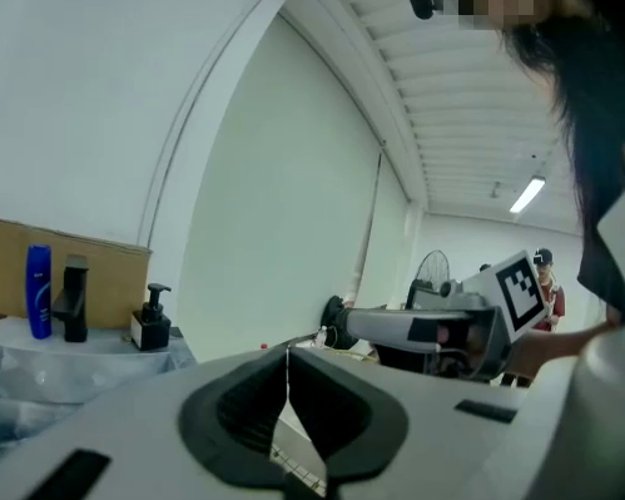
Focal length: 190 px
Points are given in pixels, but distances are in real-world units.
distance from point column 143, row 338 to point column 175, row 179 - 39.1 centimetres
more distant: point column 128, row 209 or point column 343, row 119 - point column 343, row 119
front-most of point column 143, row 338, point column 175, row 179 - point column 143, row 338
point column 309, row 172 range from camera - 111.4 centimetres
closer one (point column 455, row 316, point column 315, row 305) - point column 455, row 316
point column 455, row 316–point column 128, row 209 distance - 61.6 centimetres
